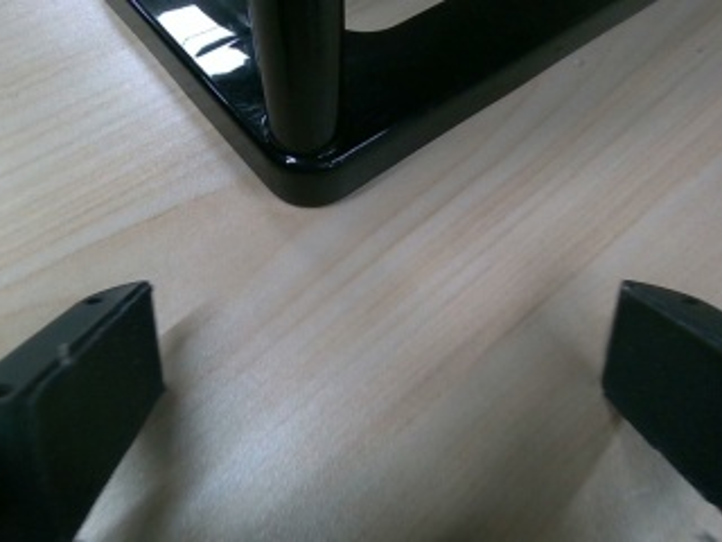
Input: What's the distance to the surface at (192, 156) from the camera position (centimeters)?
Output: 12.2 centimeters
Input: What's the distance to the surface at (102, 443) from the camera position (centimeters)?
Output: 6.7 centimeters
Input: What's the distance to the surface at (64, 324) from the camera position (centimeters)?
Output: 6.9 centimeters
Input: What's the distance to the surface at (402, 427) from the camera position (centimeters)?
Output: 9.6 centimeters
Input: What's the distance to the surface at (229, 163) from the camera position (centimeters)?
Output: 12.2 centimeters
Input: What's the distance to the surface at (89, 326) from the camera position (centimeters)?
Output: 6.7 centimeters
